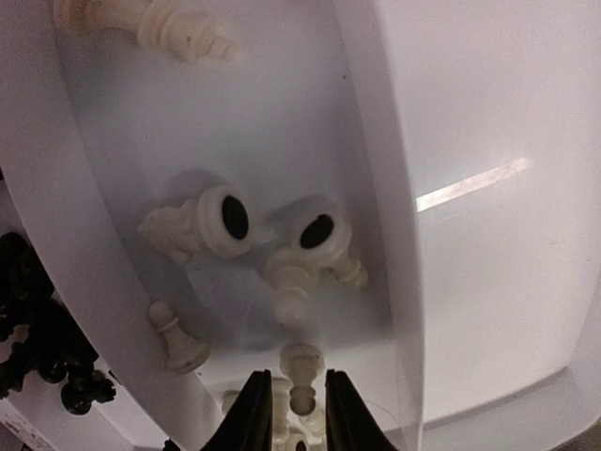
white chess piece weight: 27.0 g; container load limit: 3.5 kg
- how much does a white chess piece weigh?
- A white chess piece weighs 27.0 g.
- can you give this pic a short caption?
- White chess pieces lie scattered in a white container as a dark gripper reaches in.
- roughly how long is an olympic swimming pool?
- An Olympic swimming pool is 50 metres long.
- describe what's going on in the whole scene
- A dark two-fingered gripper is at the bottom edge, over a white container holding several white chess pieces, most of them lying on their sides. Some black pieces sit in a separate section on the left, and the section on the right looks empty.
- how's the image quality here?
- It's fairly dim and a bit soft, with a bright streak of light reflecting on the right side.
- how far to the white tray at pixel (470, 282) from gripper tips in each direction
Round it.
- About 6 cm right, 3 cm up and 2 cm forward.
